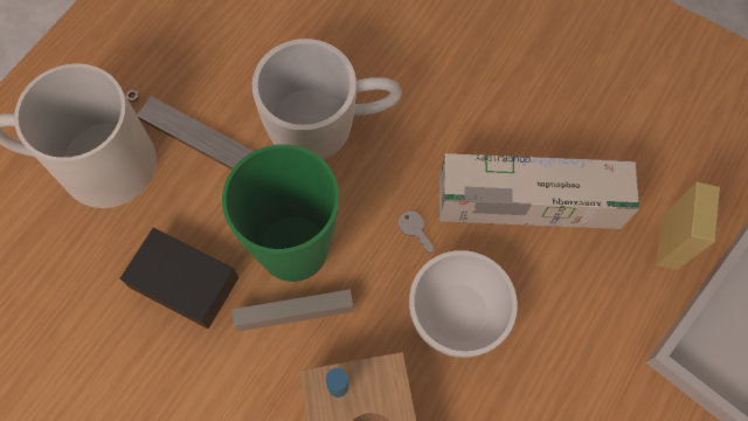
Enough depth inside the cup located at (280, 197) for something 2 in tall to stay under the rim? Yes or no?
Yes
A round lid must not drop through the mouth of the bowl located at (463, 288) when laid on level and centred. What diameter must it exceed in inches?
3
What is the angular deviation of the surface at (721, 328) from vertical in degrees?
90
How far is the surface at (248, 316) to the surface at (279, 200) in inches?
4
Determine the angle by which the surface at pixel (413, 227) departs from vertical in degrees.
89
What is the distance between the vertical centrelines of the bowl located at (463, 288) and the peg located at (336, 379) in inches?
5
